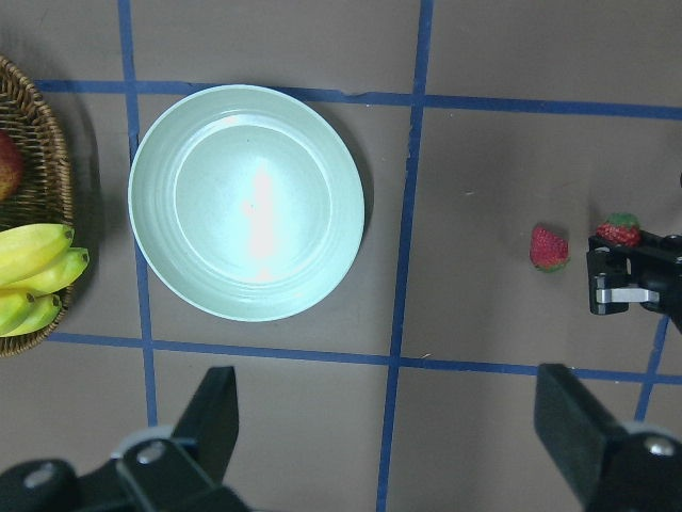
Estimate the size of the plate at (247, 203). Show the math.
True span ≈ 19.5 cm
Opposite edges: (246, 85), (246, 320)
Span in the image = 320 - 85 = 235 px
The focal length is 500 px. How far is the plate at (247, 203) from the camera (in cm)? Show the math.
Distance = focal length × true span / span in the image = 500 × 19.5 / 235 = 41.5 cm
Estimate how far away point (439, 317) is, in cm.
45.8
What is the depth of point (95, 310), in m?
0.472
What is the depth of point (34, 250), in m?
0.356
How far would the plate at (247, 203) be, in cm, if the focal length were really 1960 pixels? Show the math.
Distance = focal length × true span / span in the image = 1960 × 19.5 / 235 = 162.6 cm
